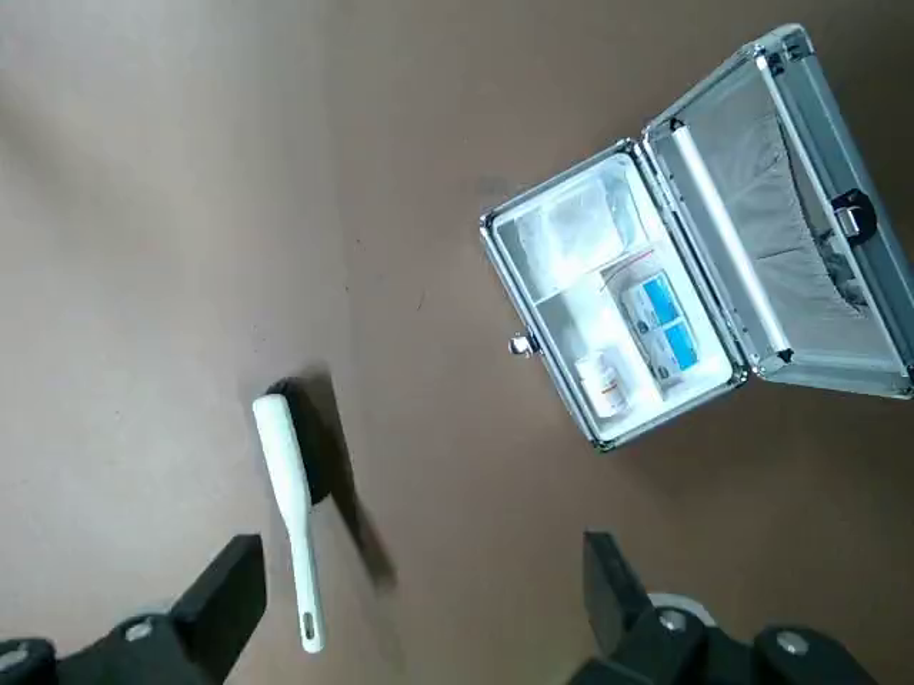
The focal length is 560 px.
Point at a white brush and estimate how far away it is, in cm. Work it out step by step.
Position in the image: (272, 407)
Edges: (269, 394), (323, 646)
Size in the image = √((323 − 269)² + (646 − 394)²) = 258 px
True size ≈ 27.7 cm
Distance from the camera = focal length × true size ÷ size in the image = 560 × 27.7 ÷ 258 = 60.1 cm
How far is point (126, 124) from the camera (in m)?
0.614
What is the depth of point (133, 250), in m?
0.629
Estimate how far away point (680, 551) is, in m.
0.642
